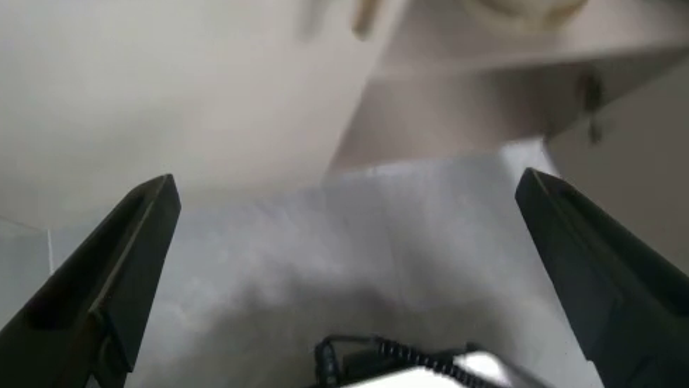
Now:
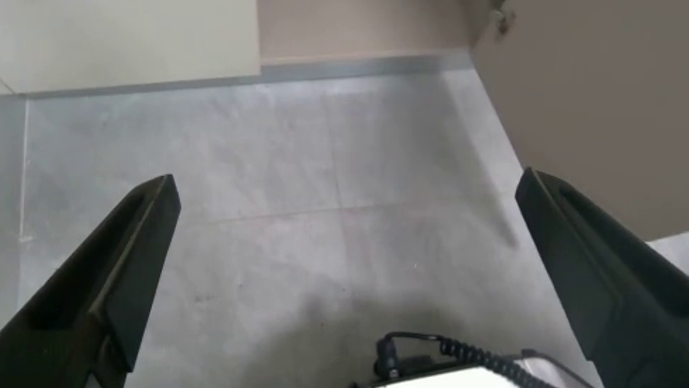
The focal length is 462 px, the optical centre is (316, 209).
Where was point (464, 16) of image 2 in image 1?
[537, 100]
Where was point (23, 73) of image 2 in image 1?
[51, 222]
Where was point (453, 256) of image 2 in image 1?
[527, 355]
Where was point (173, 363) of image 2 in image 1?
out of view
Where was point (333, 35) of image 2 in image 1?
[399, 136]
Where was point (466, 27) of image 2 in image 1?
[540, 113]
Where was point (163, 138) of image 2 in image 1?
[207, 253]
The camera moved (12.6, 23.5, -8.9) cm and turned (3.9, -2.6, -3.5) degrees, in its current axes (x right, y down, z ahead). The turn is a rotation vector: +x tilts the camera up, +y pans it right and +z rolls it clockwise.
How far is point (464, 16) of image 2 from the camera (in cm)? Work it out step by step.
In image 1: (537, 100)
Lens distortion: small
Corrected for the turn = (537, 100) rotated by (-3.9, 2.6, 3.5) degrees = (566, 145)
Disparity in y = 145 − 16 = 129 px
Pixels from centre = 145 − 209 = -64 px
Depth = (focal length × move down − pixels from centre × move ahead) / disparity = (462 × 23.5 − (-64) × (-8.9)) / 129 = (10857 − 569.6) / 129 = 10287.4 / 129 = 79.7 cm
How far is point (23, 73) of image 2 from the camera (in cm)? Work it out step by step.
In image 1: (51, 222)
Lens distortion: small
Corrected for the turn = (51, 222) rotated by (-3.9, 2.6, 3.5) degrees = (76, 238)
Disparity in y = 238 − 73 = 165 px
Pixels from centre = 238 − 209 = 29 px
Depth = (focal length × move down − pixels from centre × move ahead) / disparity = (462 × 23.5 − 29 × (-8.9)) / 165 = (10857 − (-258.1)) / 165 = 11115.1 / 165 = 67.4 cm
